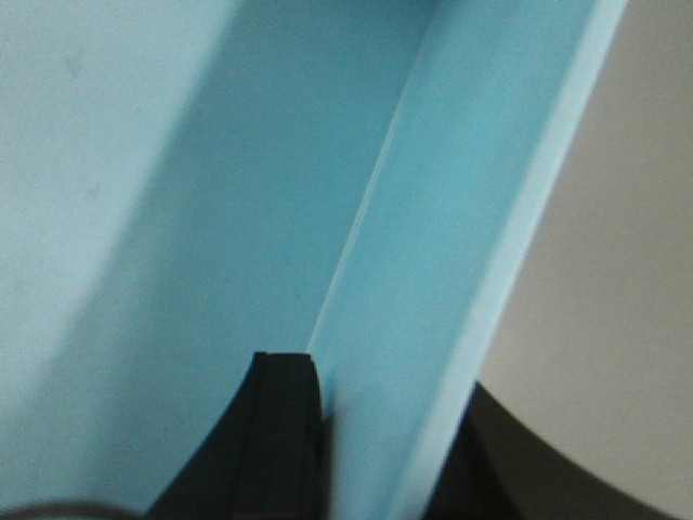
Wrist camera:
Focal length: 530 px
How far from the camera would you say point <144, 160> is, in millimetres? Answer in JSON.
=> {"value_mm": 197}
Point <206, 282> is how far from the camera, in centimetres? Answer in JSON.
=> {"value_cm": 20.0}
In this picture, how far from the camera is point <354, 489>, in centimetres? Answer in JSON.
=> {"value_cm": 8.0}
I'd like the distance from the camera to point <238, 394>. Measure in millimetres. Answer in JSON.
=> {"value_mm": 93}
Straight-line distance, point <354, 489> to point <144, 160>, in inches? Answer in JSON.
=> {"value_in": 6.1}
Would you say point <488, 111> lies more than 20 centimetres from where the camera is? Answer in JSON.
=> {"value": false}
